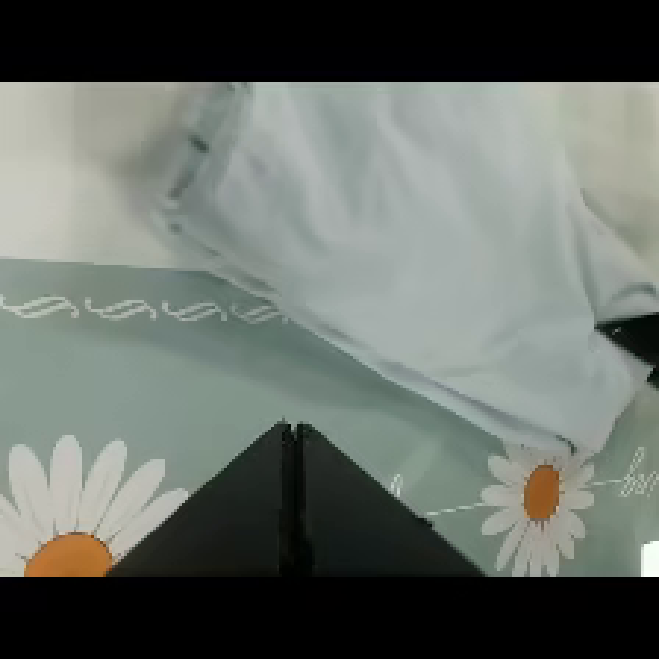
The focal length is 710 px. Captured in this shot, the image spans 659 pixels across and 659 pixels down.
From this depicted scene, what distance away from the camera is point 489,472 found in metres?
0.443

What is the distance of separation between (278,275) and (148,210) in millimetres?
72

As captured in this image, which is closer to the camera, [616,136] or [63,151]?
[63,151]

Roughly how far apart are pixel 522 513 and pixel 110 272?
1.019ft

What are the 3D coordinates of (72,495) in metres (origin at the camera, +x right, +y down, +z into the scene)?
(-0.098, 0.065, 0.295)

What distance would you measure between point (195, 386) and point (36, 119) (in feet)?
0.432

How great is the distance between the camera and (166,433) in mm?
319

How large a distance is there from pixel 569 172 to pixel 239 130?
0.250 meters

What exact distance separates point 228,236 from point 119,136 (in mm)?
66

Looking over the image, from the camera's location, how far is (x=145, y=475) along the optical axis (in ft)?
1.030

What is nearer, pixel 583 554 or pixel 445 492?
pixel 445 492

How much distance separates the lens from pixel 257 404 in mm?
346

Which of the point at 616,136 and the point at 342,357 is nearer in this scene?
the point at 342,357

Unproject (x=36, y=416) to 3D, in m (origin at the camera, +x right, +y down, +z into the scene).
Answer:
(-0.110, 0.031, 0.287)

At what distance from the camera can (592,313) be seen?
1.541ft

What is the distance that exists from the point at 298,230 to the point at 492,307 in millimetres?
144

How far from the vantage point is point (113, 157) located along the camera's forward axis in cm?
30.2

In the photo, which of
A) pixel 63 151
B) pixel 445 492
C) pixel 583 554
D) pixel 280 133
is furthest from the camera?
pixel 583 554

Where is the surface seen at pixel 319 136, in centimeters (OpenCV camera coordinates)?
(0.6, -10.4, 35.9)

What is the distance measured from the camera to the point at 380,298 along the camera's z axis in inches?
15.08

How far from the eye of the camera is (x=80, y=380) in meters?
0.296

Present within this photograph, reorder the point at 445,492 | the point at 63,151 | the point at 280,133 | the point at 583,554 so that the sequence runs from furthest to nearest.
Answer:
the point at 583,554, the point at 445,492, the point at 280,133, the point at 63,151

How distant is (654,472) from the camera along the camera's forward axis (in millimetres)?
549
